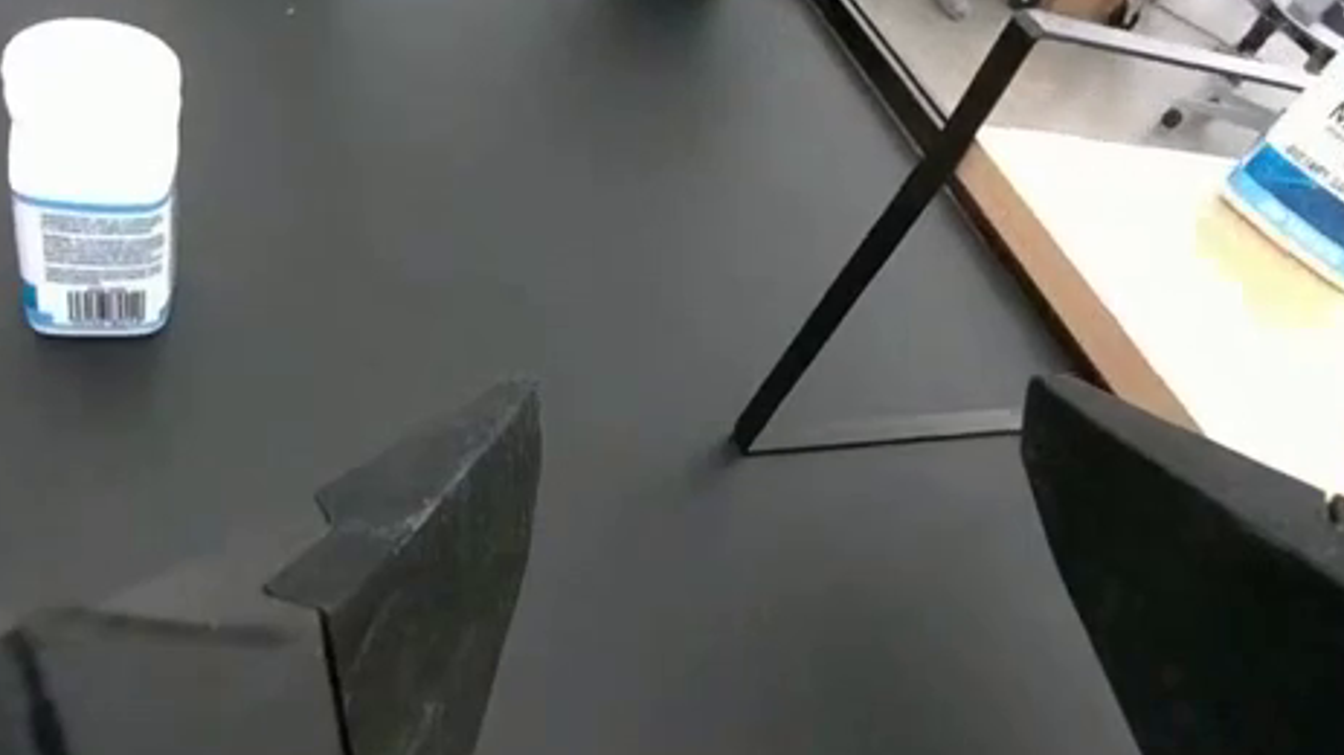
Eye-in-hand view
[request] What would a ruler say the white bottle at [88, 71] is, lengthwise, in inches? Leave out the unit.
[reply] 3.6
